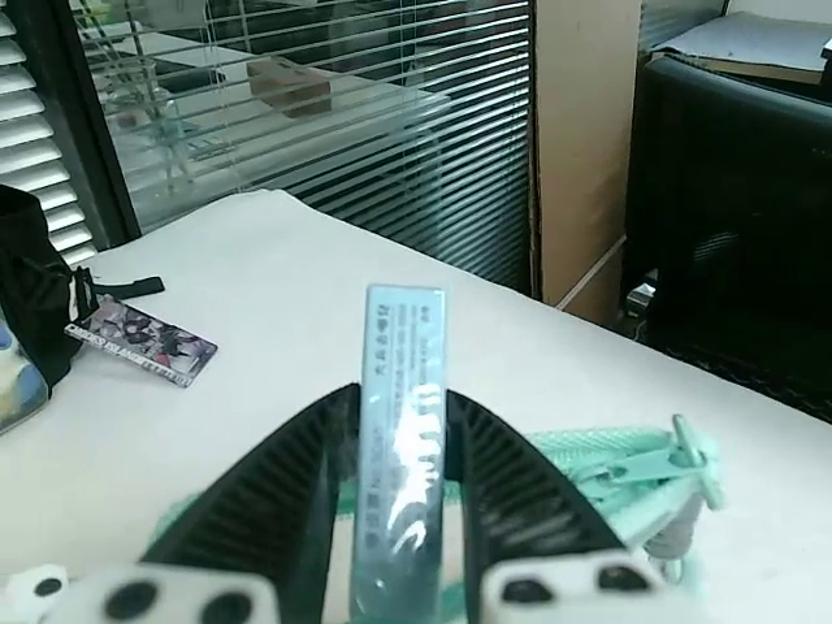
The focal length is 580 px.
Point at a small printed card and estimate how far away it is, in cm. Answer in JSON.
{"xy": [143, 341], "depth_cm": 45.2}
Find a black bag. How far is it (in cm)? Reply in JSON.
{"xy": [27, 306], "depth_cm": 39.8}
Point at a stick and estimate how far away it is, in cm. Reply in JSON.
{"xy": [402, 389], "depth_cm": 12.6}
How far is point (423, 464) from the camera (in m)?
0.123
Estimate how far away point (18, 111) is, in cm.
52.4
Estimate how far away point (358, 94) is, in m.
0.810
